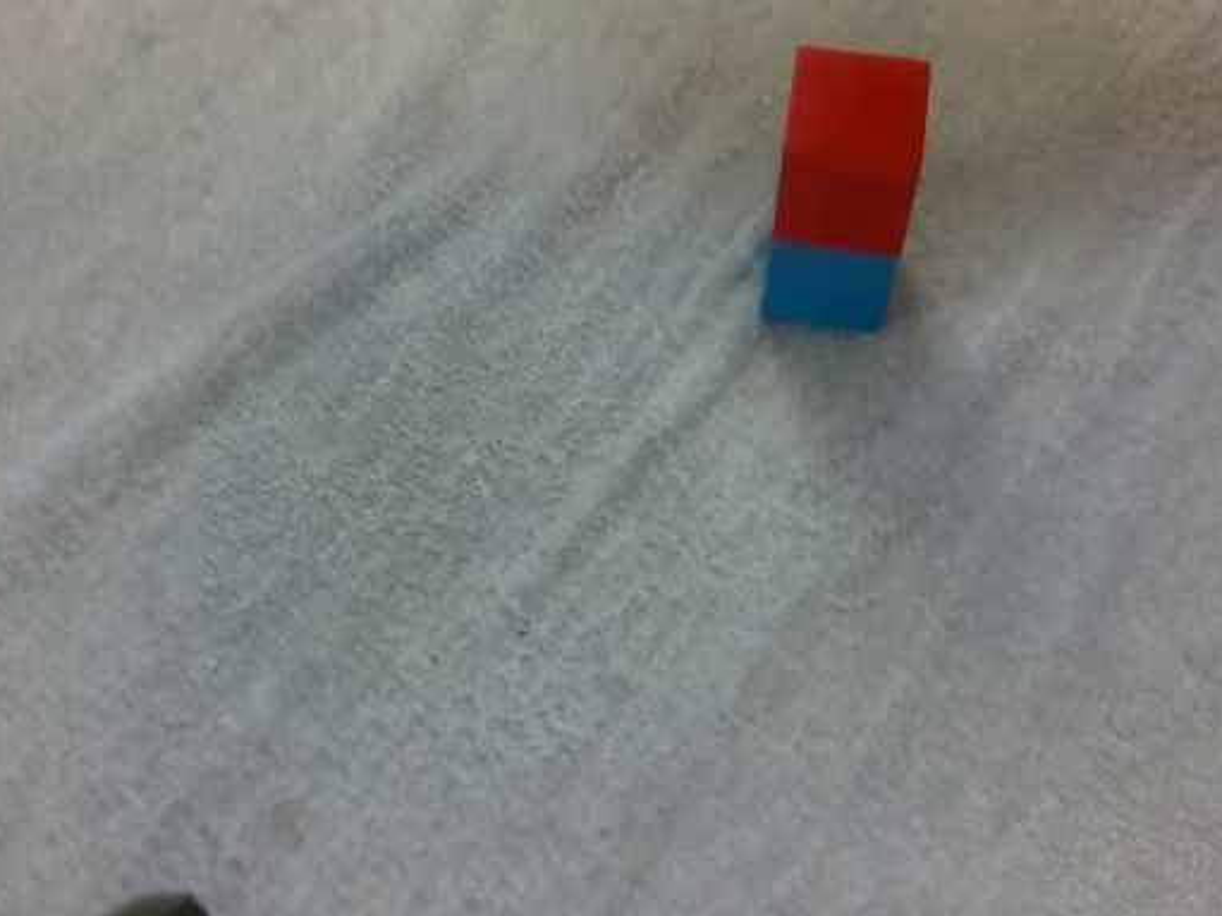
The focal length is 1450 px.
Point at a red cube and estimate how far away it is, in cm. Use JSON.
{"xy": [857, 149], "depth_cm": 40.7}
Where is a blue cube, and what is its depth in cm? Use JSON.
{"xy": [828, 283], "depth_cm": 44.7}
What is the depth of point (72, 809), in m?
0.376
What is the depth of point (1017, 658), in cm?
40.3
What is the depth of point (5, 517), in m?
0.419
